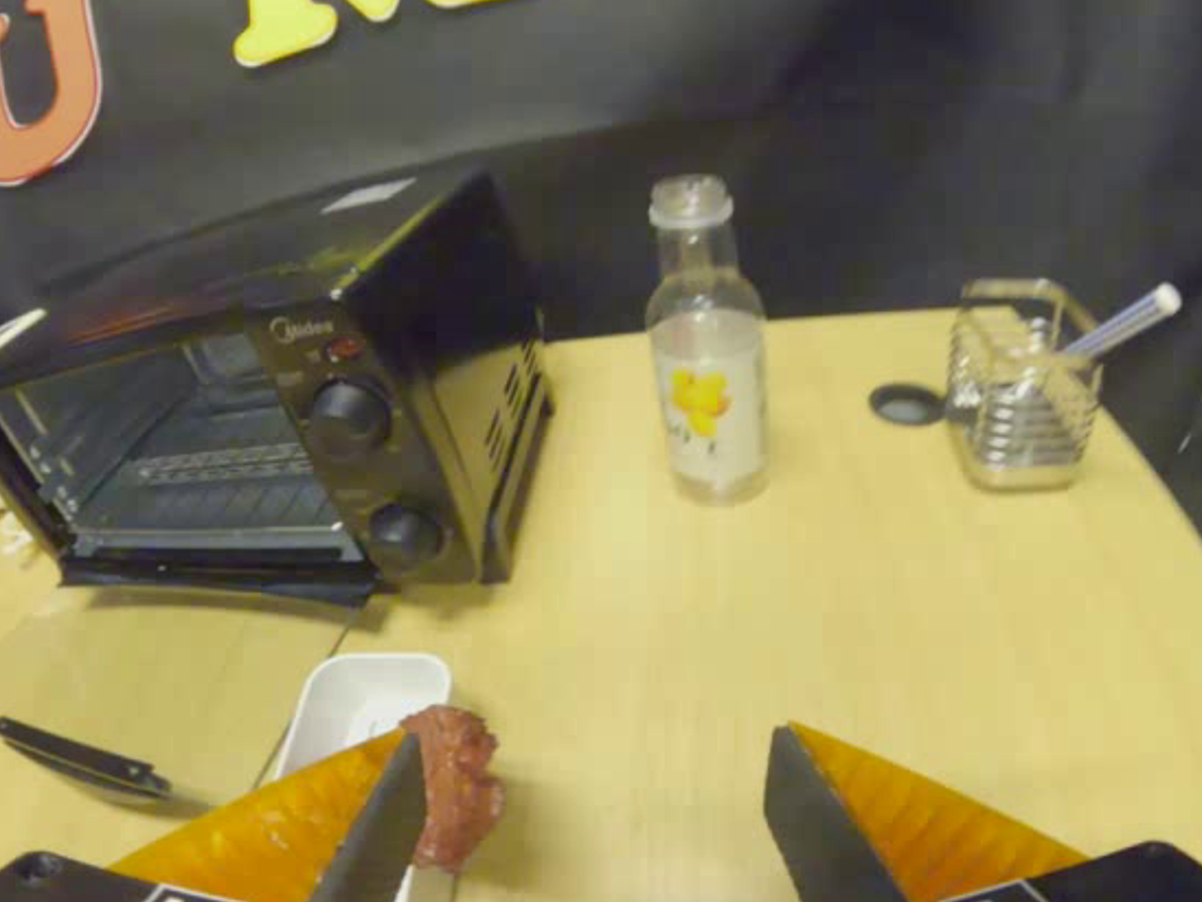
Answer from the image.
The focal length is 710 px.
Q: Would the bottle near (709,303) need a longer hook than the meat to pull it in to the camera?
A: yes
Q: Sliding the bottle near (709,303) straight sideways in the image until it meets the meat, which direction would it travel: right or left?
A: left
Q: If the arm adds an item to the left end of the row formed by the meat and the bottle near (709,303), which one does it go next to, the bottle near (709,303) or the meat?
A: the meat
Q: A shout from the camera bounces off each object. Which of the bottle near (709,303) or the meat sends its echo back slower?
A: the bottle
